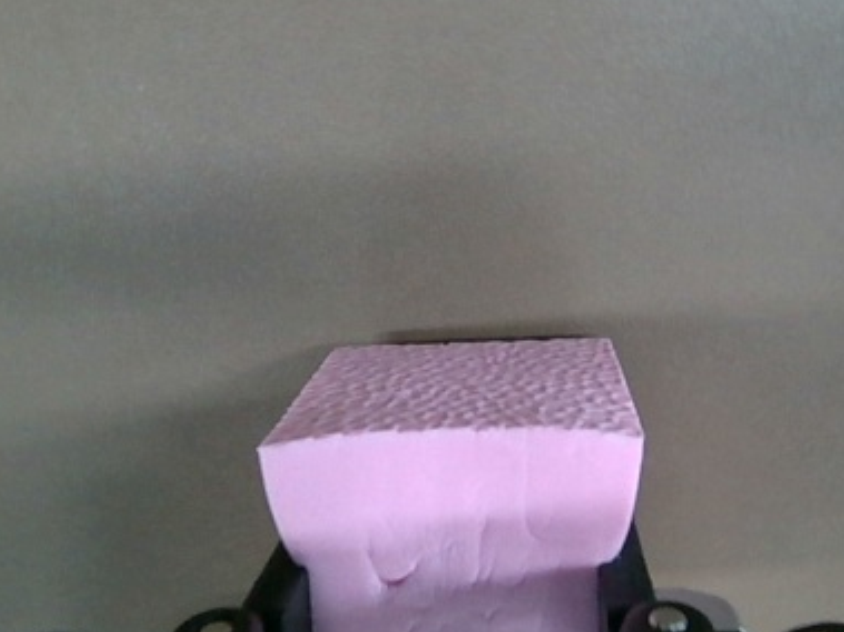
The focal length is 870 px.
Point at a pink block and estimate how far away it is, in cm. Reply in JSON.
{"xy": [453, 484], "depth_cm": 12.9}
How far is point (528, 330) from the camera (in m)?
0.197
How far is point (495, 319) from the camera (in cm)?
19.6
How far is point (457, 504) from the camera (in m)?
0.129
